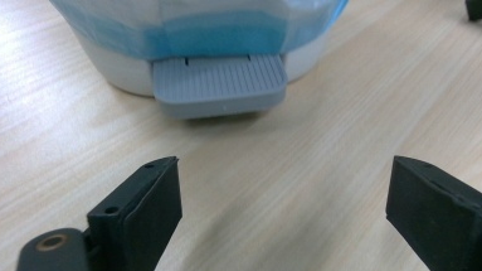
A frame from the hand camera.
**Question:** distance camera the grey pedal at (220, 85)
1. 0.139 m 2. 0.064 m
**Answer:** 1.

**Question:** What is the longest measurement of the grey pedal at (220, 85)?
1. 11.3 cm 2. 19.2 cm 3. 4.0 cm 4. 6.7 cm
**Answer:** 4.

